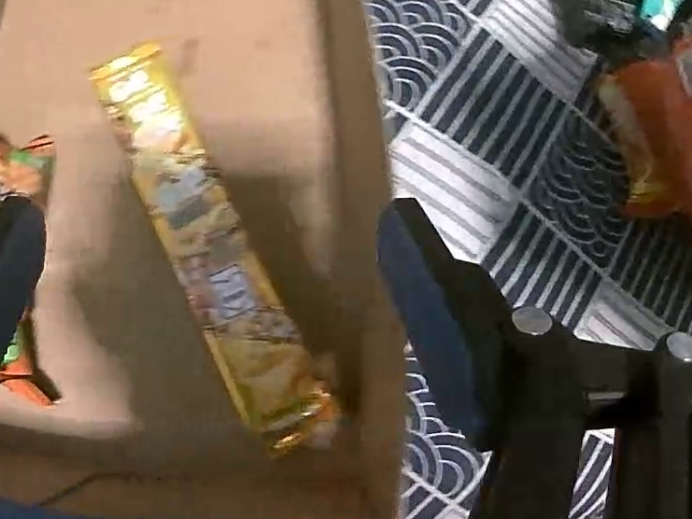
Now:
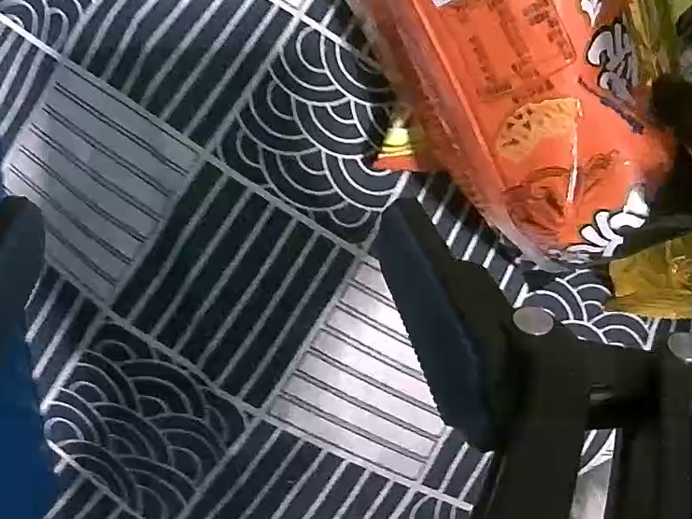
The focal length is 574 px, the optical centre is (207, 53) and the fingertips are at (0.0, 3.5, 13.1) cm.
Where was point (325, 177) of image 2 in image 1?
[587, 220]
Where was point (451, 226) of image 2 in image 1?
[655, 261]
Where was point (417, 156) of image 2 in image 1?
[653, 204]
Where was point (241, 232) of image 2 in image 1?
[539, 254]
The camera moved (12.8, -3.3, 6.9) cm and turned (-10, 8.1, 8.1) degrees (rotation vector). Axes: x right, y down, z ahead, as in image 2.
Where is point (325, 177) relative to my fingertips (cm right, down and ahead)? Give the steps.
In image 1: (587, 220)
Lens distortion: too large to triangulate
Depth ≈ 21.7 cm
Right of the camera ≈ 4.6 cm
Down from the camera ≈ 4.9 cm
Offset = (right, down, depth) − fingertips = (4.6, 4.9, 21.7) − (0.0, 3.5, 13.1) = (4.6, 1.4, 8.6) cm
If I closed now, would that point be between the fingertips? no
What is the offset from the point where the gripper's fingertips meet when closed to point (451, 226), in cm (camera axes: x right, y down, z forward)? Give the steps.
In image 1: (655, 261)
Lens distortion: too large to triangulate
Depth ≈ 21.2 cm
Right of the camera ≈ 10.0 cm
Down from the camera ≈ 7.1 cm
Offset = (right, down, depth) − fingertips = (10.0, 7.1, 21.2) − (0.0, 3.5, 13.1) = (10.0, 3.6, 8.1) cm
If I closed now, would that point be between the fingertips? no
